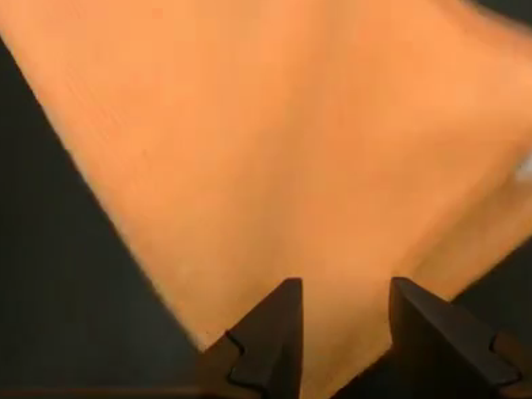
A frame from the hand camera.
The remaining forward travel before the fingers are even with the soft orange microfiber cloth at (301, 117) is five centimetres.
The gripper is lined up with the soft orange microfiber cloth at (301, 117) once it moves one centimetre left and four centimetres up.
